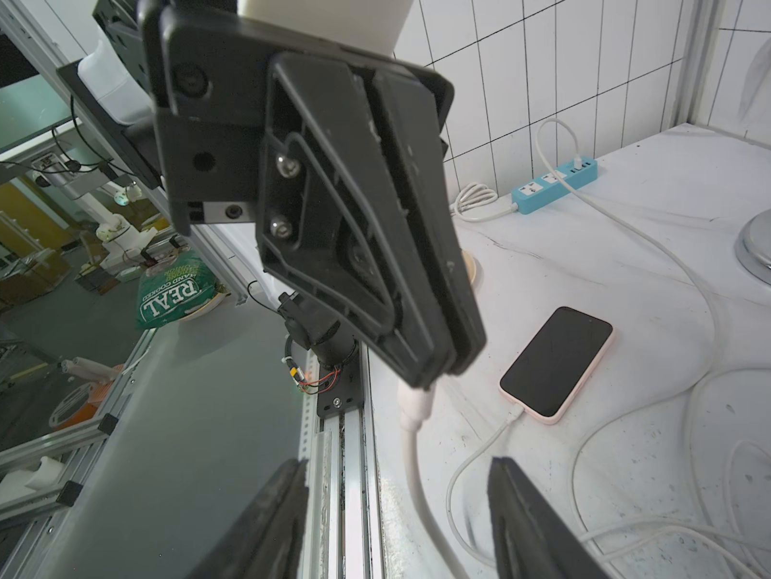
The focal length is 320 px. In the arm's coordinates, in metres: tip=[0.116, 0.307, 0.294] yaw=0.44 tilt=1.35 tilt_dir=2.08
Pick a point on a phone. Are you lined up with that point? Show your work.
Phone: at (541, 382)
Where the gripper would land, going straight down: below the picture
Error right in the picture ≈ 0.090 m
Error up in the picture ≈ 0.194 m
Picture right, in the arm's axes = (cos(yaw), sin(yaw)) = (cos(0.44), sin(0.44)) = (0.905, 0.426)
Picture up, in the arm's axes = (-sin(yaw), cos(yaw)) = (-0.426, 0.905)
Move = error right · picture right + error up · picture up = 0.090 · (0.905, 0.426) + 0.194 · (-0.426, 0.905) = (-0.001, 0.214) m
New position = tip + move = (0.116, 0.307) + (-0.001, 0.214) = (0.115, 0.521) m
Length of the move = √((-0.001)² + 0.214²) = 0.214 m
Lined up (within 0.02 m)? 0.214 ≥ 0.02, so no
